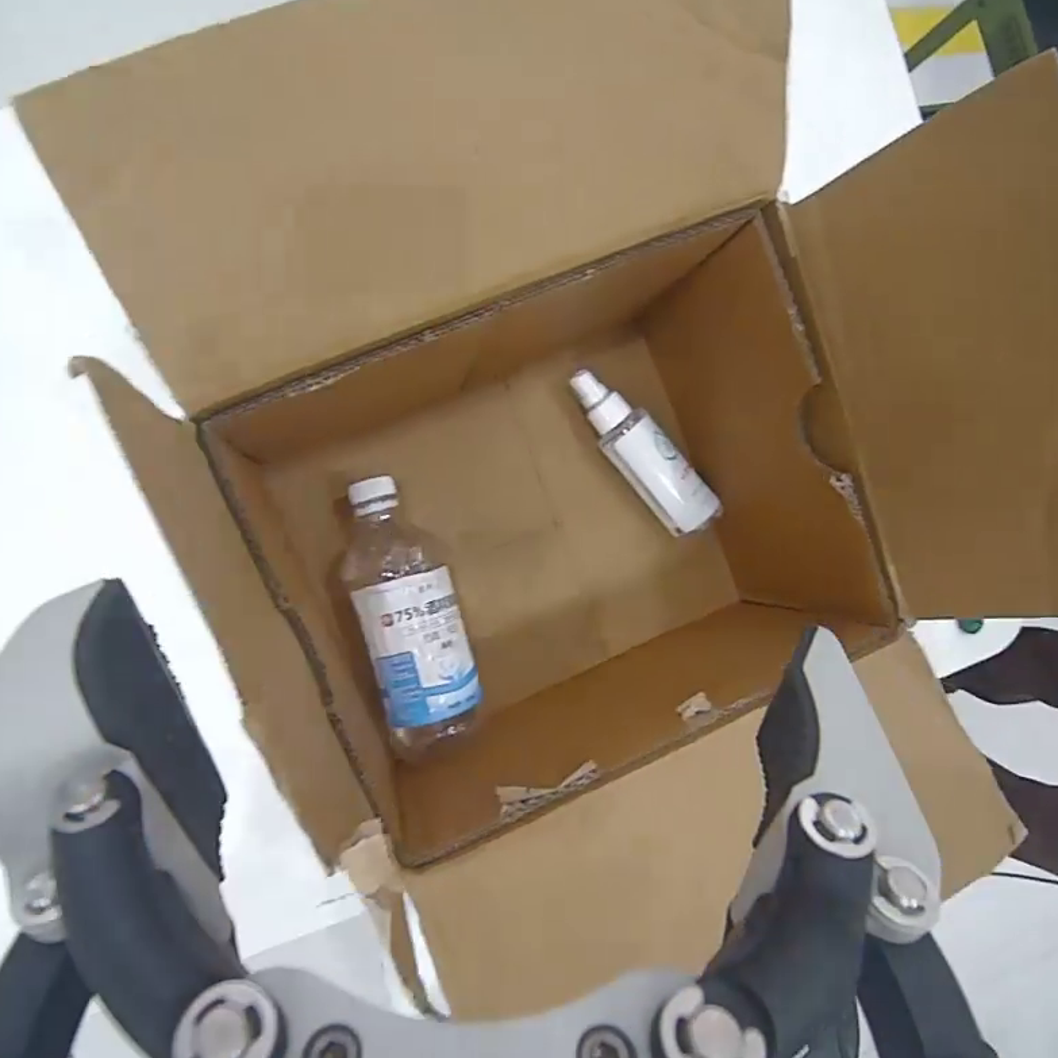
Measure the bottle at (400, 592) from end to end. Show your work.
Physical size ~ 16.9 cm
Edge pixels: (365, 480), (446, 739)
Size in pixels = sqrt((446 - 365)**2 + (739 - 480)**2) = 271 px
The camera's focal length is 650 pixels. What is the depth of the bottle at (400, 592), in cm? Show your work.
Distance = focal length * physical size / size in pixels = 650 * 16.9 / 271 = 40.5 cm
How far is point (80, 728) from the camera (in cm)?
8.2
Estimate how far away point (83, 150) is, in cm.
21.2
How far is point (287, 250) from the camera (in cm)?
25.1
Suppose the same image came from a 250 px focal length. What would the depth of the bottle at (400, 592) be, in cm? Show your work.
Distance = focal length * physical size / size in pixels = 250 * 16.9 / 271 = 15.6 cm
